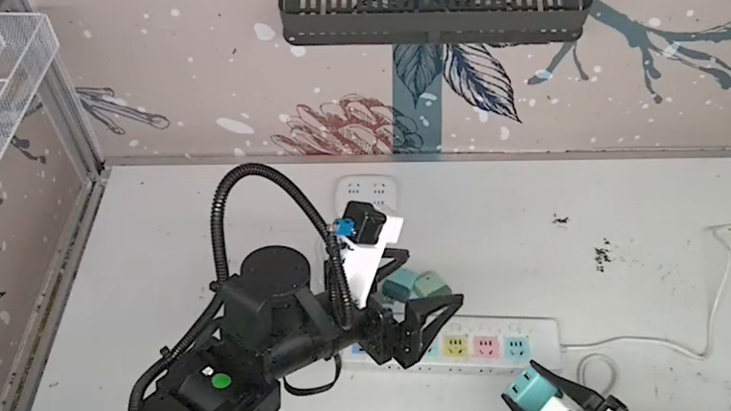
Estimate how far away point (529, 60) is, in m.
1.144
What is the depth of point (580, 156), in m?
1.275
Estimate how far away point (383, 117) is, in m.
1.219
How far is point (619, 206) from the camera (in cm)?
115.9
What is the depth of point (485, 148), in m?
1.259
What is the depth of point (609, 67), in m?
1.143
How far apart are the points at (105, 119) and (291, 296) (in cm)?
81.6
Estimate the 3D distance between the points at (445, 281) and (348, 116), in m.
0.355
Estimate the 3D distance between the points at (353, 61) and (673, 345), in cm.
64.7
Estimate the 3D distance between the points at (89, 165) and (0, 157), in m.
0.443
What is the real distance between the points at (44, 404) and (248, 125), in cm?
54.8
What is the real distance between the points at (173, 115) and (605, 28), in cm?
73.3
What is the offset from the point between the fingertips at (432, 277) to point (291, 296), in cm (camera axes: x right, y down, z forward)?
-12.2, 0.1, -16.4
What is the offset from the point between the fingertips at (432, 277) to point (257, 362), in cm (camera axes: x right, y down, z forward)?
-15.4, 5.8, -14.3
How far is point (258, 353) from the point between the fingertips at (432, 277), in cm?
22.1
